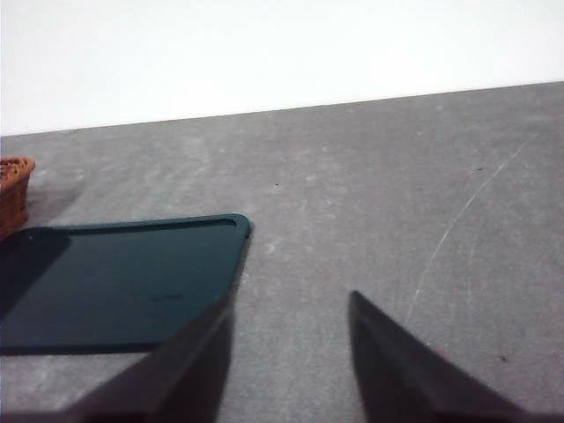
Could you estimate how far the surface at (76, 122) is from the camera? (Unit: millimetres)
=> Approx. 757 millimetres.
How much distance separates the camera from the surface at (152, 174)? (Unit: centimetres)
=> Approx. 53.5 centimetres.
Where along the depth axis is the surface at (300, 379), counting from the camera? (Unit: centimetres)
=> Approx. 24.3 centimetres.
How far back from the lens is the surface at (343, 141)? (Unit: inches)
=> Approx. 21.7 inches.
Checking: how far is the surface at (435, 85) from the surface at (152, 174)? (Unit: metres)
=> Approx. 0.479 metres.
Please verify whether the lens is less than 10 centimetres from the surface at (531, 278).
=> No.
